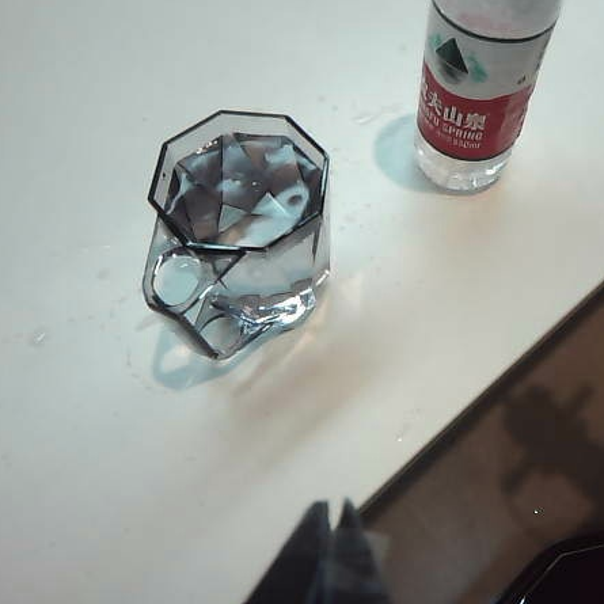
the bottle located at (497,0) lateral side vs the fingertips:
right
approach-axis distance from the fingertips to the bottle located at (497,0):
0.253 m
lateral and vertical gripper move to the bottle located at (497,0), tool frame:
right by 0.056 m; up by 0.053 m
